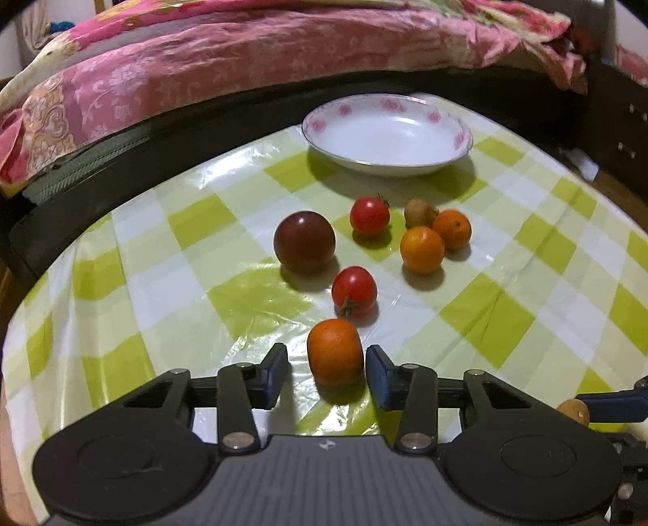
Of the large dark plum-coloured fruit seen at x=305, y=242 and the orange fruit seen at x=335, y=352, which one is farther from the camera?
The large dark plum-coloured fruit is further.
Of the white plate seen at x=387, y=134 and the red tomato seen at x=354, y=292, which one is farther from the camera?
The white plate is further.
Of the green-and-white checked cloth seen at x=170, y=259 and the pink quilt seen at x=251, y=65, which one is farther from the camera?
The pink quilt is further.
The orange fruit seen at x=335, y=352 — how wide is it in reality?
Looks like 2.8 centimetres.
